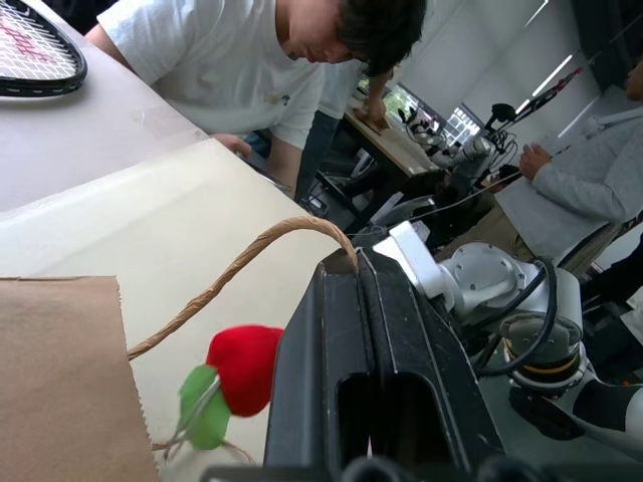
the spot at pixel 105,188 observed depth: 0.387 meters
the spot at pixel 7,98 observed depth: 0.383 meters
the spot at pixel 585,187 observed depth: 1.128 meters
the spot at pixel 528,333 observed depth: 0.315 meters
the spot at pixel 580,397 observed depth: 0.354 meters
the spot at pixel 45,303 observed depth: 0.131 meters
